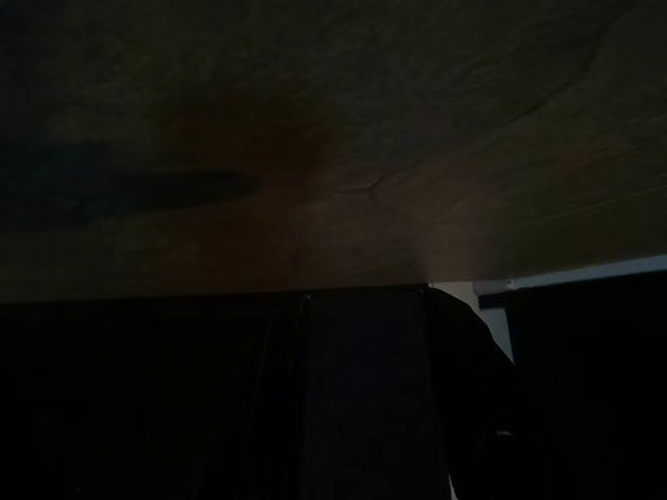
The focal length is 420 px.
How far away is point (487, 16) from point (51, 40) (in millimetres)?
83

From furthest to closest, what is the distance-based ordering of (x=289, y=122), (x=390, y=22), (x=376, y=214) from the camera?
1. (x=376, y=214)
2. (x=289, y=122)
3. (x=390, y=22)

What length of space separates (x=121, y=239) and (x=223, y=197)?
0.303 feet

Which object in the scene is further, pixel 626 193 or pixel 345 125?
pixel 626 193

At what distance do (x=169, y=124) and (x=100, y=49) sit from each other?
0.097 feet

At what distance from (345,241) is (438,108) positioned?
7.0 cm

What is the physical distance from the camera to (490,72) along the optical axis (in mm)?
99

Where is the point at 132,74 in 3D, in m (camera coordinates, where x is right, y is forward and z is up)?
(-0.043, 0.090, 0.037)

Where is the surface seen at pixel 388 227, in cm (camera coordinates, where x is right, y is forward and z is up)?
(3.1, 24.4, 1.0)

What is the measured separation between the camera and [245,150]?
5.14 inches

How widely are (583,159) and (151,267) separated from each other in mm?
201

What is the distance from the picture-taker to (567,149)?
0.151m

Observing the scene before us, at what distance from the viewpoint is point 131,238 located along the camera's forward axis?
0.744ft

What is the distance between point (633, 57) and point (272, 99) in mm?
88

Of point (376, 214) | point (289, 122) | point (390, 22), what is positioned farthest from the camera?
point (376, 214)

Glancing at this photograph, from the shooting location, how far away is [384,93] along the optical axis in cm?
10.4

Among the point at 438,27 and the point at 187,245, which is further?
the point at 187,245

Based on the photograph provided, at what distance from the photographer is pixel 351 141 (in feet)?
0.426

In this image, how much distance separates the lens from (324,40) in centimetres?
8.5

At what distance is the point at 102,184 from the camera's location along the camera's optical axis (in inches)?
5.87

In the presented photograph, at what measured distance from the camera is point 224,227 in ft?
0.716

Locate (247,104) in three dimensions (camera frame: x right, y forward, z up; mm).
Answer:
(-22, 105, 35)
